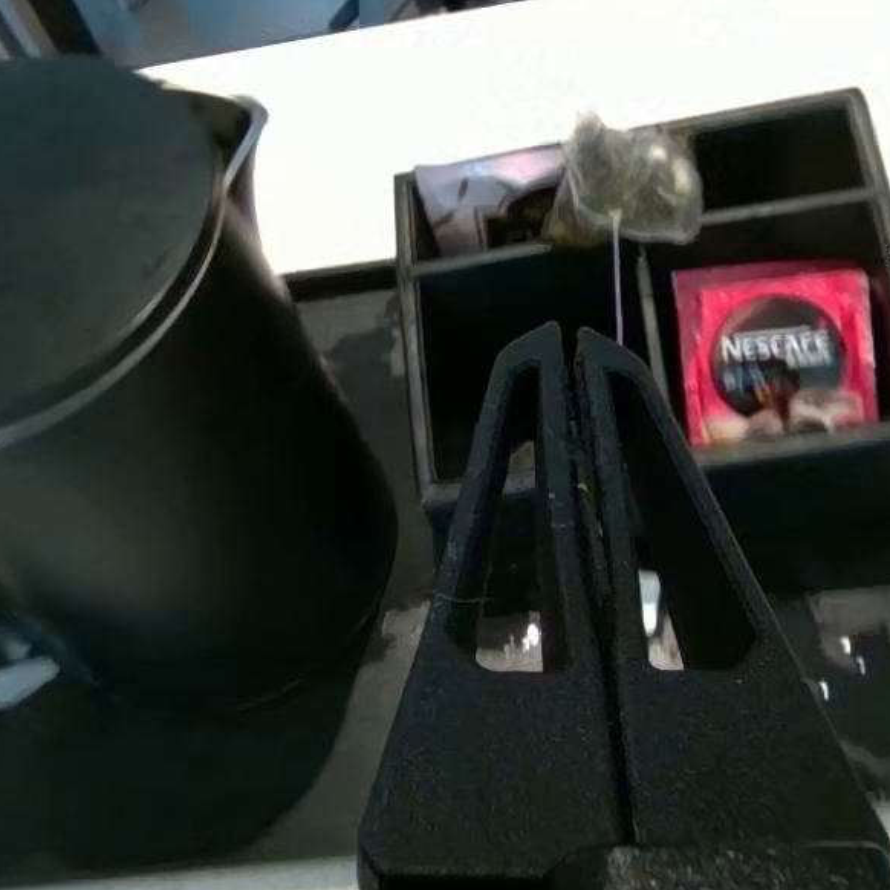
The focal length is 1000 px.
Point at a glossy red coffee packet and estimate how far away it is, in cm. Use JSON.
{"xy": [777, 343], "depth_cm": 34.5}
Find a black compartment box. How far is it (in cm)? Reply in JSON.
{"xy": [818, 496], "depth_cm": 33.2}
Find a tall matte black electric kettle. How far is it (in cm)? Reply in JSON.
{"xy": [2, 343], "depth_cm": 21.8}
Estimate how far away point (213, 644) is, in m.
0.32
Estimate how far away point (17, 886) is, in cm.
34.4
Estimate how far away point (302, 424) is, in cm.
29.5
